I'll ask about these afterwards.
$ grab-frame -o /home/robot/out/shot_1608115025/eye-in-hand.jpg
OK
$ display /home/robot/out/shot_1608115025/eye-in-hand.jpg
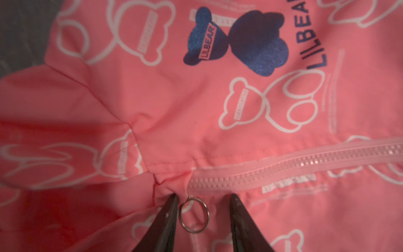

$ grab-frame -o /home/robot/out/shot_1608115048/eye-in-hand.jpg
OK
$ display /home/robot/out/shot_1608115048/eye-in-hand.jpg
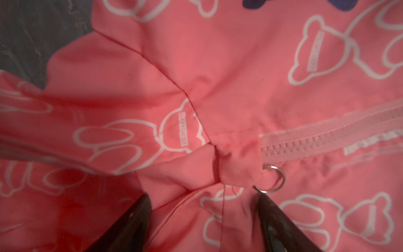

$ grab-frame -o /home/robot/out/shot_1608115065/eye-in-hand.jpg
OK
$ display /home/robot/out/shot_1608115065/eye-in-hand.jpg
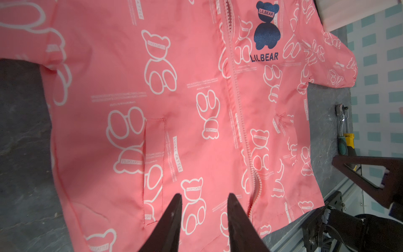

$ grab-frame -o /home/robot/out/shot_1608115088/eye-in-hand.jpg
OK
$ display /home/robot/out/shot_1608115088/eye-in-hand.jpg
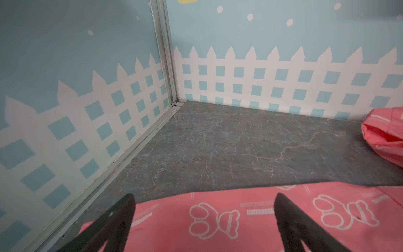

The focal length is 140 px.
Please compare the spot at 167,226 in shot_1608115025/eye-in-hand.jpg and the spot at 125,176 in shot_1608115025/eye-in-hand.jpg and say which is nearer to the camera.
The spot at 167,226 in shot_1608115025/eye-in-hand.jpg, by the look of it.
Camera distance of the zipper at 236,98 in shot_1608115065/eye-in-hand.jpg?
It's roughly 202mm from the lens.
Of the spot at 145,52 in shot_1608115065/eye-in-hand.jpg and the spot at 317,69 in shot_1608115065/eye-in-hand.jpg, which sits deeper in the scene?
I think the spot at 317,69 in shot_1608115065/eye-in-hand.jpg.
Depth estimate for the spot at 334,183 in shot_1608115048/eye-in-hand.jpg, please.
It's roughly 84mm from the lens.
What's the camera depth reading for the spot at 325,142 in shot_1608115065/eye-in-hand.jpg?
Maybe 386mm.
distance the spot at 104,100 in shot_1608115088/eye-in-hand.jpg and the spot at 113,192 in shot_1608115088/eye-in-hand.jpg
About 185mm.
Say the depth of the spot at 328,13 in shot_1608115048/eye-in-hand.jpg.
I'd say 73mm.
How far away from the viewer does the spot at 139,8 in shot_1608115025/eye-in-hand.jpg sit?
The spot at 139,8 in shot_1608115025/eye-in-hand.jpg sits about 85mm away.
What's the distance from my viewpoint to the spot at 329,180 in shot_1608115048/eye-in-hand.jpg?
Approximately 84mm.
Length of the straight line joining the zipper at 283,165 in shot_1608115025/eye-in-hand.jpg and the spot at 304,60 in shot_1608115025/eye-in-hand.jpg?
My estimate is 66mm.
